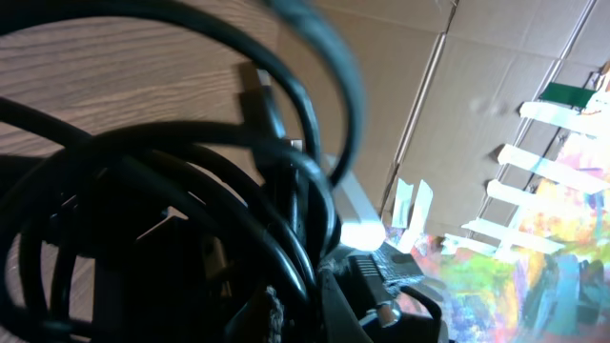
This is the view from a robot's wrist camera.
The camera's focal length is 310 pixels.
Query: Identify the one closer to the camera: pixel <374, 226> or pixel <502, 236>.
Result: pixel <374, 226>
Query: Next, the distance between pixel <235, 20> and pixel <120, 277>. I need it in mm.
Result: 517 mm
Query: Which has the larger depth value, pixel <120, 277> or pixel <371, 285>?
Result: pixel <120, 277>
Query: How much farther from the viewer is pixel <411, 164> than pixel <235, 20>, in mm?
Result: 421 mm
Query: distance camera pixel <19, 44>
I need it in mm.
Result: 205 mm
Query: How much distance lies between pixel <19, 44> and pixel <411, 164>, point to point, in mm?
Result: 925 mm
